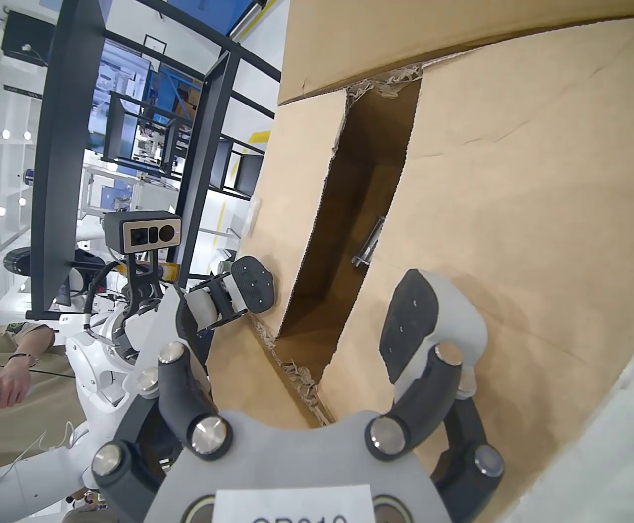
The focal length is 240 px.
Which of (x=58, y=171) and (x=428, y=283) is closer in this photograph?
(x=428, y=283)

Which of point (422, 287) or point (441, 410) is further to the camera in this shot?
point (422, 287)

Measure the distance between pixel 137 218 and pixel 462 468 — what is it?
0.857ft

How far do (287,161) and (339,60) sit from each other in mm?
91

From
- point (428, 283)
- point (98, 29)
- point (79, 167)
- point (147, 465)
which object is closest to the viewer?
point (147, 465)

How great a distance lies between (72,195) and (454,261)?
100.7 cm

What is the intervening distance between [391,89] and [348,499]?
0.649ft

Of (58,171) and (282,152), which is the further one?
(58,171)

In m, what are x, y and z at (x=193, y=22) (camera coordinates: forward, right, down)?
(0.485, -0.261, -0.520)

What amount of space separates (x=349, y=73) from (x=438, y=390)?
19.7 cm

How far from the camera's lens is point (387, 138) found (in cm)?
22.4

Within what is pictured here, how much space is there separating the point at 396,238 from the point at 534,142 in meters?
0.066

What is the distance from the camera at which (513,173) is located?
8.7cm

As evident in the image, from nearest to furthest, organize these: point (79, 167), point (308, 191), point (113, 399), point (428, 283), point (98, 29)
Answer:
point (428, 283) → point (308, 191) → point (113, 399) → point (98, 29) → point (79, 167)

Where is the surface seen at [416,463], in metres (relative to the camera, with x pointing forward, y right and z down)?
(0.054, 0.024, 0.048)

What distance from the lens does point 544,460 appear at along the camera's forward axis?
7.5cm

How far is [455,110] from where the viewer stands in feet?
0.352

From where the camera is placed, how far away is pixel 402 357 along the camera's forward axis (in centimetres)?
8.7

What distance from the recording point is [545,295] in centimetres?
7.8

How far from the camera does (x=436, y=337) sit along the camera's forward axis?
7.8 cm

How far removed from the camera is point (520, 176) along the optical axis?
0.281ft

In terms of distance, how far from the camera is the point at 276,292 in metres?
0.238

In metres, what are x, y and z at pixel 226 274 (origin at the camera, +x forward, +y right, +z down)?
(0.251, -0.089, 0.018)
